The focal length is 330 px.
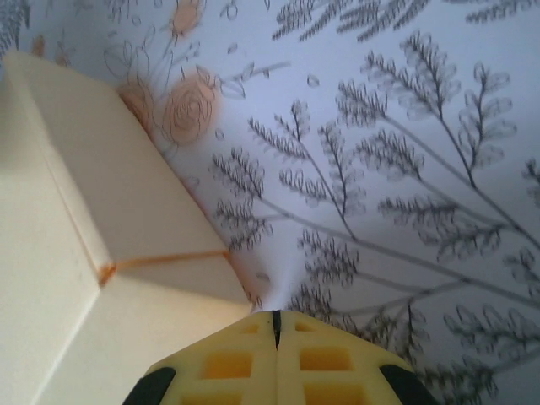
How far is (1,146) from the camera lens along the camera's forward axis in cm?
10.8

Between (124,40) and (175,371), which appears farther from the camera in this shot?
(124,40)

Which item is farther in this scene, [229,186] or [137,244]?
[229,186]

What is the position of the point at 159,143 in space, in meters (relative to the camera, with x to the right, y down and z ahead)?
(-0.046, -0.024, 0.134)

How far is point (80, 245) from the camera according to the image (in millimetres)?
79

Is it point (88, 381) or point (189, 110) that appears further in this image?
point (189, 110)

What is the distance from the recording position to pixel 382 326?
8.2cm

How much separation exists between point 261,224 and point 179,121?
0.182 feet

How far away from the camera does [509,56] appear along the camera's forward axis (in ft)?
0.23

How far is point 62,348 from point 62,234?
0.093ft

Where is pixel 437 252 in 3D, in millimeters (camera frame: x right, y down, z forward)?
(38, 12, 76)

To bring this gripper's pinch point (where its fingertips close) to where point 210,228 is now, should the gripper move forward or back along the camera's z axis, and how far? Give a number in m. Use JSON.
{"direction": "forward", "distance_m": 0.020}

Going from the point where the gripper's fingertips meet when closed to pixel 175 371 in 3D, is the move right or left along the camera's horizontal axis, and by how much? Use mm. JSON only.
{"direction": "left", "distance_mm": 19}

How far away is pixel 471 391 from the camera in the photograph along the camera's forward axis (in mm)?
71

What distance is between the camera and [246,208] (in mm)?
107

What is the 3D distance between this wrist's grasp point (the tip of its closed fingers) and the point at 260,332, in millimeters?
17

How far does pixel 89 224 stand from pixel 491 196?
93 millimetres

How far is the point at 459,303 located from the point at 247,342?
1.88 inches

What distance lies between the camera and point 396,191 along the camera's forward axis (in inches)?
3.20

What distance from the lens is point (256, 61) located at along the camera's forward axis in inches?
4.24

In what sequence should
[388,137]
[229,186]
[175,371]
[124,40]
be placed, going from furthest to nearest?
[124,40] → [229,186] → [388,137] → [175,371]

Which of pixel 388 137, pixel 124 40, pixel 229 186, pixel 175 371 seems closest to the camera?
pixel 175 371

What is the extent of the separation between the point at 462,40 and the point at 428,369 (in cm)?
7.6

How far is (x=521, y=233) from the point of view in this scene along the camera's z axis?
6.7cm

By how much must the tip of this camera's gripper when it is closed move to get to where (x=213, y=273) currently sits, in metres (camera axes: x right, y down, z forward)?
(-0.019, -0.014, 0.005)

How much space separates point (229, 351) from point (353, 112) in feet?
0.22

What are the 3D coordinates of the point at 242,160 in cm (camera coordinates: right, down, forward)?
(-1.0, -1.4, 10.9)
